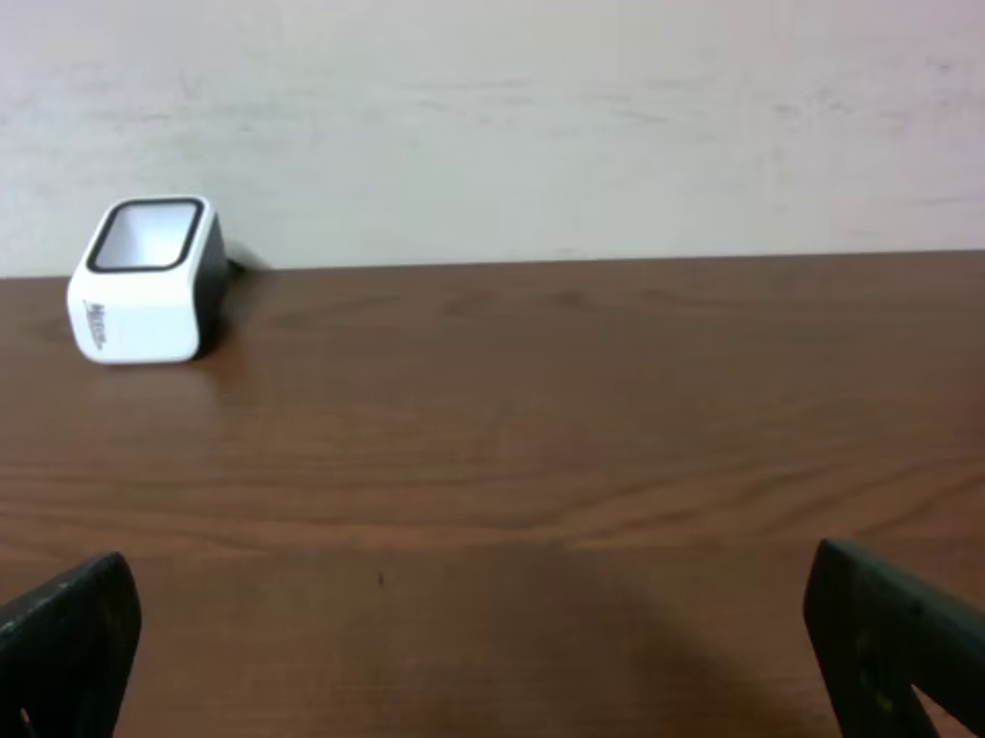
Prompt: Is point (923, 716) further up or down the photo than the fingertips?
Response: down

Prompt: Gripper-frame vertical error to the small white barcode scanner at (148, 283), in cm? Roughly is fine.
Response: down 6 cm

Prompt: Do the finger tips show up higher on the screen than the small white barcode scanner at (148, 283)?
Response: no

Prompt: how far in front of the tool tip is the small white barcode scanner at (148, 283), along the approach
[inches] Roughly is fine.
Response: 14 in

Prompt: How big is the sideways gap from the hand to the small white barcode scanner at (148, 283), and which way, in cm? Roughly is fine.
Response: left 21 cm

